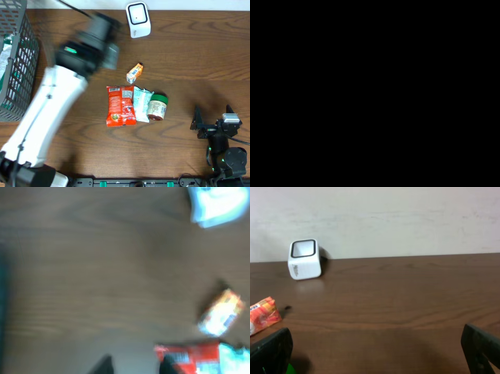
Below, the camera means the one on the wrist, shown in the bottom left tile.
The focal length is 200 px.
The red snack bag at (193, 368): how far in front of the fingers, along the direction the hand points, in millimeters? 157 mm
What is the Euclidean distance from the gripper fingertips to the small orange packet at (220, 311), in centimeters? 25.1 cm
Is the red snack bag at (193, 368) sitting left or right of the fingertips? right
